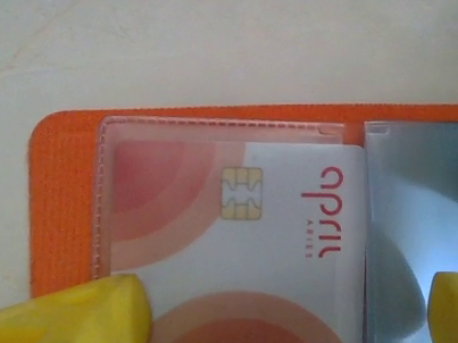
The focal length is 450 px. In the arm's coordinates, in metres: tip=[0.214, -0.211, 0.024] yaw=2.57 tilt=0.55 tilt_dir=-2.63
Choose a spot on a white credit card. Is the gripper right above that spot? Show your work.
White credit card: pixel (242, 250)
Spot straight below the gripper: (274, 284)
Error right in the image ≈ -0.007 m
Error up in the image ≈ 0.009 m
Image right, in the arm's axes = (cos(yaw), sin(yaw)) = (cos(2.57), sin(2.57)) = (-0.841, 0.541)
Image up, in the arm's axes = (-sin(yaw), cos(yaw)) = (-0.541, -0.841)
Move = error right × image right + error up × image up = -0.007 × (-0.841, 0.541) + 0.009 × (-0.541, -0.841) = (0.001, -0.011) m
Goal = tip + move = (0.214, -0.211) + (0.001, -0.011) = (0.215, -0.222) m
Distance to move = √(0.001² + (-0.011)²) = 0.011 m
Lined up (within 0.02 m)? 0.011 < 0.02, so yes
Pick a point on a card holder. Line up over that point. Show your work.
Card holder: pixel (64, 199)
Spot straight below the gripper: (274, 284)
Error right in the image ≈ -0.044 m
Error up in the image ≈ 0.020 m
Image right, in the arm's axes = (cos(yaw), sin(yaw)) = (cos(2.57), sin(2.57)) = (-0.841, 0.541)
Image up, in the arm's axes = (-sin(yaw), cos(yaw)) = (-0.541, -0.841)
Move = error right × image right + error up × image up = -0.044 × (-0.841, 0.541) + 0.020 × (-0.541, -0.841) = (0.026, -0.041) m
Goal = tip + move = (0.214, -0.211) + (0.026, -0.041) = (0.240, -0.252) m
Distance to move = √(0.026² + (-0.041)²) = 0.049 m
Lined up already (within 0.02 m)? 0.049 ≥ 0.02, so no
